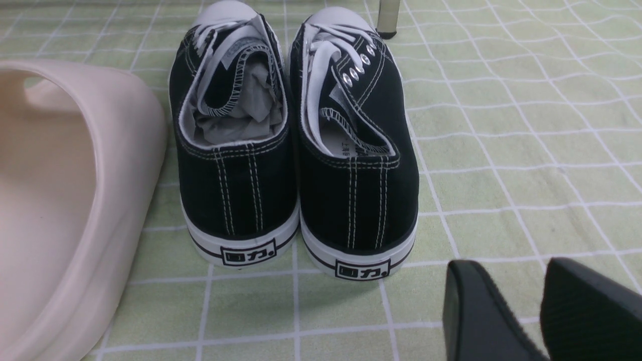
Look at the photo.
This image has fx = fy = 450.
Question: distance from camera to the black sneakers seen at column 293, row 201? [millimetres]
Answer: 249 millimetres.

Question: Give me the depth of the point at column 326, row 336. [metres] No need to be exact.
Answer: 0.23 metres.

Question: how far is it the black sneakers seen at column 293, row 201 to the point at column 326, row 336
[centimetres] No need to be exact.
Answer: 7 centimetres.

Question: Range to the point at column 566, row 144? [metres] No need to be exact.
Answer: 0.34 metres.

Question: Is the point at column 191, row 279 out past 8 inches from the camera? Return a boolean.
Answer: True

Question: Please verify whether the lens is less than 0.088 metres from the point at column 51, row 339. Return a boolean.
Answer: False

